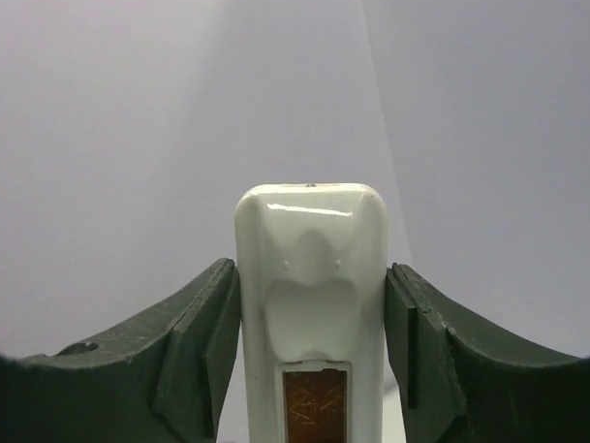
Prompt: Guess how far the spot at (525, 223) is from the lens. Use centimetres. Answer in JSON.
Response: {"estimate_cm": 61.7}

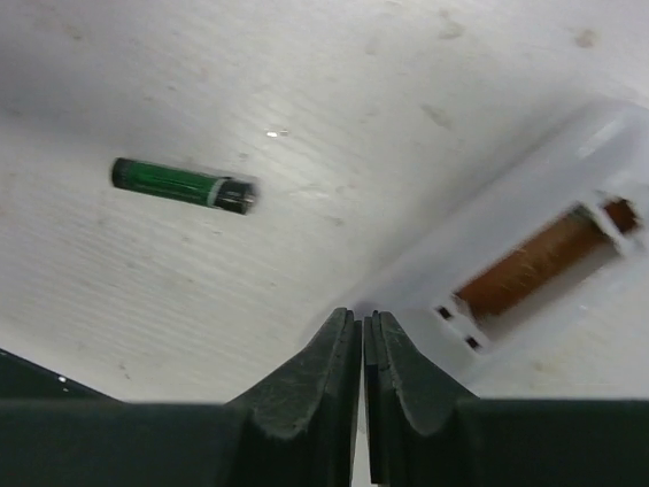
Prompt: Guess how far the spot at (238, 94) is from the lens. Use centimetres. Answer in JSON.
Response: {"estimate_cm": 15.2}

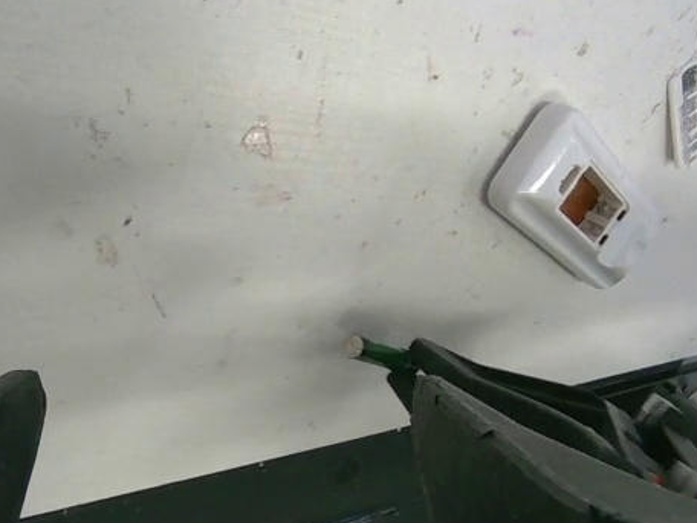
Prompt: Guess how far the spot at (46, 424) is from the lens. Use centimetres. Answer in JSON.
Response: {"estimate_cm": 20.9}

